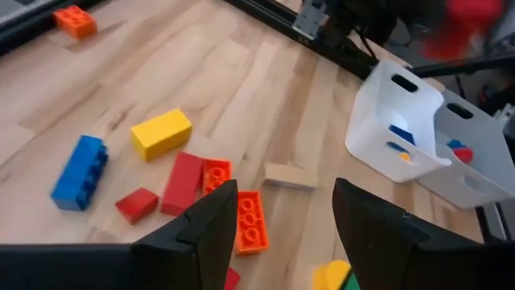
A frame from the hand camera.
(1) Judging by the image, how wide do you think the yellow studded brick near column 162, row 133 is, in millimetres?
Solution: My estimate is 42 mm.
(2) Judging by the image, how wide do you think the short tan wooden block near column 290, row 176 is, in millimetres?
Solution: My estimate is 29 mm.
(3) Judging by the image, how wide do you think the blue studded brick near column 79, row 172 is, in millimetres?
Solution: My estimate is 32 mm.
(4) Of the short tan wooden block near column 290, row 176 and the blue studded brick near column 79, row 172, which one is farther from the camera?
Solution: The farther one is the short tan wooden block.
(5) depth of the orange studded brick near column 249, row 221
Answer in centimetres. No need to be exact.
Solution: Depth: 28 cm.
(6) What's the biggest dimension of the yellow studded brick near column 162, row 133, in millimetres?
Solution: I'd guess 66 mm.
